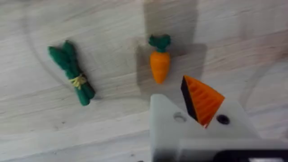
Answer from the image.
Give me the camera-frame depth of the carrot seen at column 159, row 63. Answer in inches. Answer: The range from the camera to the carrot seen at column 159, row 63 is 9.2 in.
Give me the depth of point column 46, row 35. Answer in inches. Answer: The range from the camera to point column 46, row 35 is 9.4 in.
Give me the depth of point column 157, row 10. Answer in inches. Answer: The range from the camera to point column 157, row 10 is 9.0 in.
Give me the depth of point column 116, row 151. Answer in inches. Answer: The range from the camera to point column 116, row 151 is 13.0 in.
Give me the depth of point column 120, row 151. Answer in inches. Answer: The range from the camera to point column 120, row 151 is 13.0 in.
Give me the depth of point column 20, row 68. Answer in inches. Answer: The range from the camera to point column 20, row 68 is 10.2 in.
